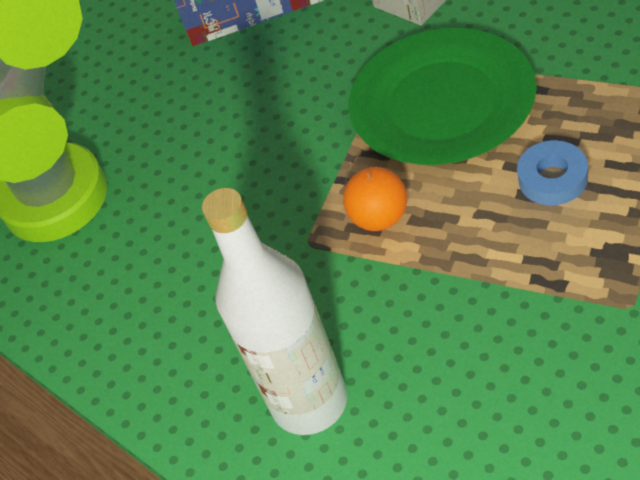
Question: For this image, determine the depth of the bottle located at (274, 322). Answer in centimetres.
Answer: 88

Question: The surface at (115, 177) farther than the surface at (585, 230) by, in centimetres?
Answer: 18

Question: Estimate the distance from the camera to the surface at (583, 40). Answer in centimetres.
Answer: 126

Question: Using depth, how far is the plate located at (442, 96) from the bottle located at (274, 322), in centimetres?
Answer: 46

Question: How far away does the plate located at (442, 96) sit from the point where this was shot, in centimetres?
Answer: 124

Question: Under 60 cm from the camera, the surface at (371, 129)? Answer yes or no.
Answer: no

Question: Could you work out the distance between the surface at (585, 230) and the surface at (371, 129), in centimetres?
Answer: 27

